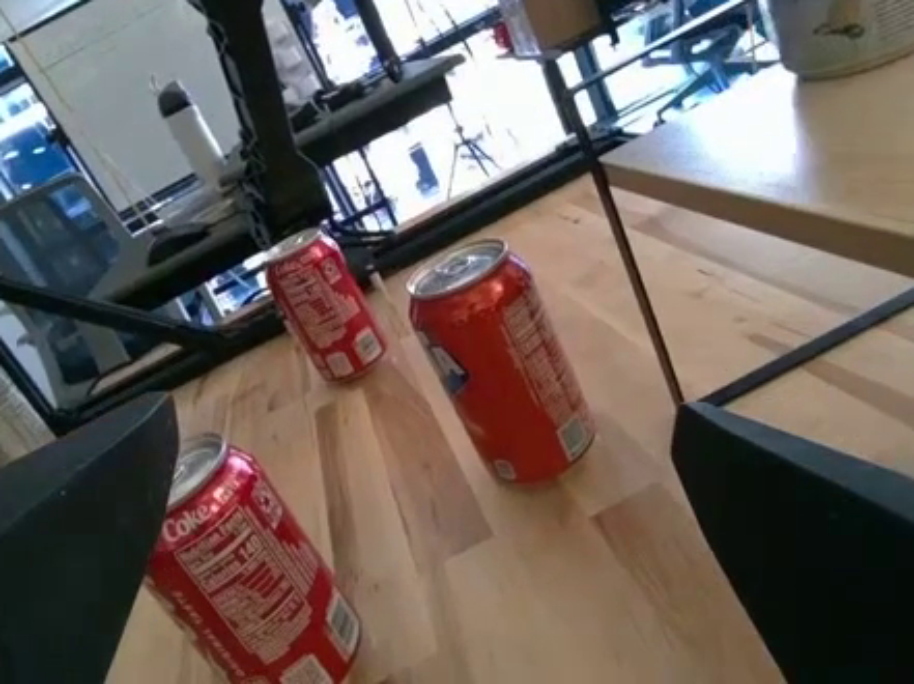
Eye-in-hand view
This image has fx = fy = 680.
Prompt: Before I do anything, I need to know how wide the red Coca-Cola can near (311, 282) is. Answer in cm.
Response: 6.8

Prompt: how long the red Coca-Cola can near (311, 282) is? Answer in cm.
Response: 12.8

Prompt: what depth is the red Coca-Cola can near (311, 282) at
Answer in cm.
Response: 53.7

